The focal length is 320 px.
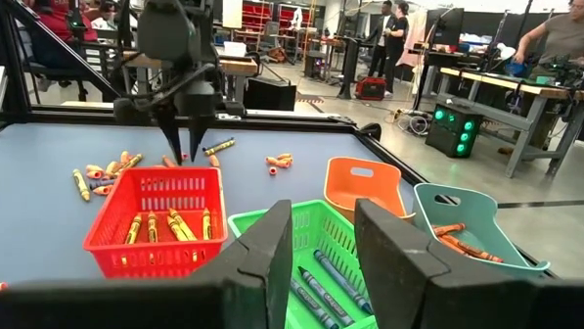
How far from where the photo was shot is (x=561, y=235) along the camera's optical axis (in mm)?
2322

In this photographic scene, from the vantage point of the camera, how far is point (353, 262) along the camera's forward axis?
30.4 centimetres

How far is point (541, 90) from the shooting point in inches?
113.92

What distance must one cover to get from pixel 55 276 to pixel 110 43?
200.4 centimetres

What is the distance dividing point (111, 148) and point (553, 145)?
4.59 metres

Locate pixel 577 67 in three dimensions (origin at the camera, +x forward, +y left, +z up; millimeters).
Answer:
(3147, -2846, 969)

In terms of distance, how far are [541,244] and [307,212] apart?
8.406 ft

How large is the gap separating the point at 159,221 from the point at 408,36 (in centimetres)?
521.2

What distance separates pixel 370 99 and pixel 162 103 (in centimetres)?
535.7

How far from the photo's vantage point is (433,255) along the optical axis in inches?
2.61

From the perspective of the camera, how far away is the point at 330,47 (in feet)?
16.71

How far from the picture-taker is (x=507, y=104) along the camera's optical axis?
3.44 meters

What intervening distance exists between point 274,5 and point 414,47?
2.14 metres

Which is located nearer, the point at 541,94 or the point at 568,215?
the point at 568,215

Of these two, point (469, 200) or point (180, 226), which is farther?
point (469, 200)

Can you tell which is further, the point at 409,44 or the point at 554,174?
the point at 409,44

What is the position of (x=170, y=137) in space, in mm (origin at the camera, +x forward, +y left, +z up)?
(461, 176, 39)

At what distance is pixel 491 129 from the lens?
4.21 metres

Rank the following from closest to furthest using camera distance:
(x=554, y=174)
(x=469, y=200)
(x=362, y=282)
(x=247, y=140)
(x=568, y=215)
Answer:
(x=362, y=282) < (x=469, y=200) < (x=247, y=140) < (x=568, y=215) < (x=554, y=174)

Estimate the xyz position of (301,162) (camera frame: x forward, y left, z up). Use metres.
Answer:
(0.602, -0.019, 0.005)

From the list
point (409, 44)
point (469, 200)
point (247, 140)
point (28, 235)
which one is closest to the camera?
point (28, 235)

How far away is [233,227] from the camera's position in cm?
28.6

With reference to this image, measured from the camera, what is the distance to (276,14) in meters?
4.78
